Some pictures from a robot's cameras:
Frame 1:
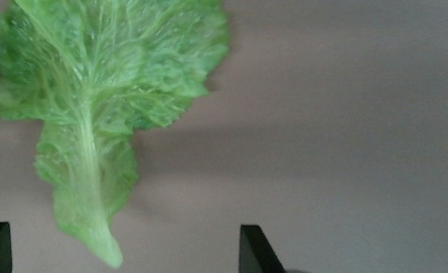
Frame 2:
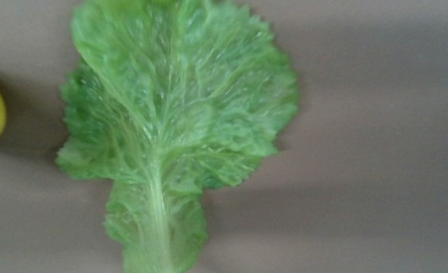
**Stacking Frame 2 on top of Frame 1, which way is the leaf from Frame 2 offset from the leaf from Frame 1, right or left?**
Right.

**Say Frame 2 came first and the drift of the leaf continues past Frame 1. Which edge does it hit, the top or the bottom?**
The top.

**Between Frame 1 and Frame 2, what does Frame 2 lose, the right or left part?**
Right.

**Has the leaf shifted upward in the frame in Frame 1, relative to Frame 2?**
Yes.

